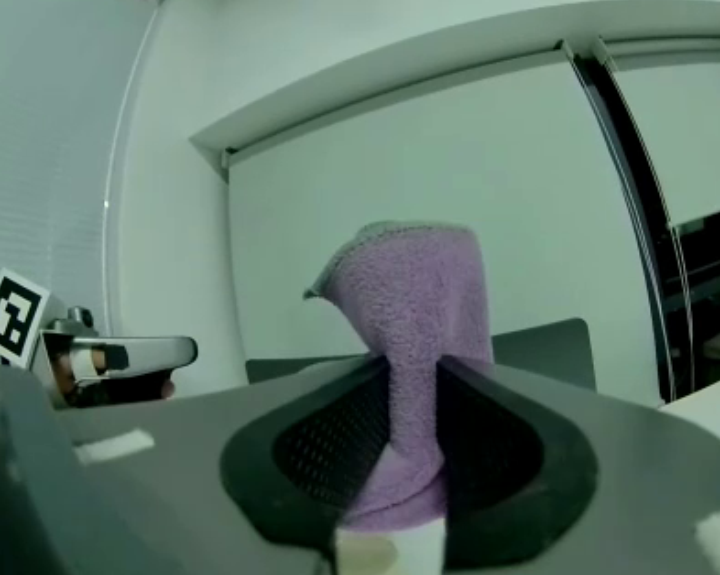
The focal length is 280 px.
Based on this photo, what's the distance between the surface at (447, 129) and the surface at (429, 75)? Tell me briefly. Straight line: 21.9cm.
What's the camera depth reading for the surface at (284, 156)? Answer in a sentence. I'd estimate 89.4cm.
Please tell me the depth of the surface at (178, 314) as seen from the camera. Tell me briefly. About 84.5cm.
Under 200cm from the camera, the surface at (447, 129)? Yes
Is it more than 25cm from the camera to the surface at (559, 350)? Yes
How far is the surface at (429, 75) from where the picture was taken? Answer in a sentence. The camera is 68.6cm from the surface at (429, 75).
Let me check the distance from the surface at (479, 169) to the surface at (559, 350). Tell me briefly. About 49.1cm, straight-line.
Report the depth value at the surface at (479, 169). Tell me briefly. Depth: 64.2cm.
